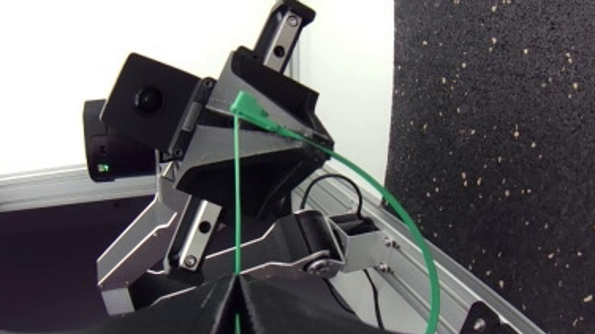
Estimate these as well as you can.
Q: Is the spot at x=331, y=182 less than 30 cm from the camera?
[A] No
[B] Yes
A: [A]
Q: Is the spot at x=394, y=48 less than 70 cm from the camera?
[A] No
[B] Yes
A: [B]
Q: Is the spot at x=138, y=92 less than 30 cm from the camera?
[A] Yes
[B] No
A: [A]
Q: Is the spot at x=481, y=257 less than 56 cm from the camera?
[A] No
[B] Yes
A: [B]
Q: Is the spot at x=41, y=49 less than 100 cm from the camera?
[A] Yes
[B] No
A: [A]
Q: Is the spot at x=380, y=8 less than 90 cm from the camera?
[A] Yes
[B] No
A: [A]
